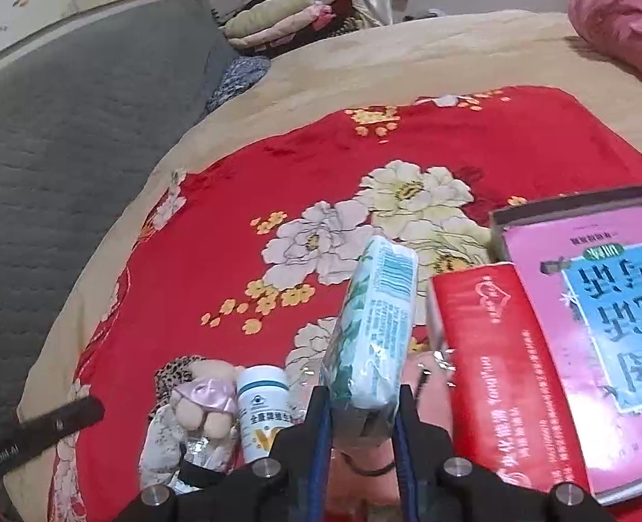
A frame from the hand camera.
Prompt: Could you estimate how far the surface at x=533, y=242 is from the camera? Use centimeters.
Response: 33.9 centimeters

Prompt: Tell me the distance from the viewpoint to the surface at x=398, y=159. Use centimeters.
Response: 53.6 centimeters

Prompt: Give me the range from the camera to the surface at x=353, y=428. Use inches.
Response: 4.1 inches

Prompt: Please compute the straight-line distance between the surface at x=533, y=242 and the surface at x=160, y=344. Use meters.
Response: 0.464 meters

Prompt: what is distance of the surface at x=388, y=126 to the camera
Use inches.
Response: 23.9 inches

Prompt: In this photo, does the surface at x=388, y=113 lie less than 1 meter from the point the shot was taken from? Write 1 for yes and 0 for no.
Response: 1

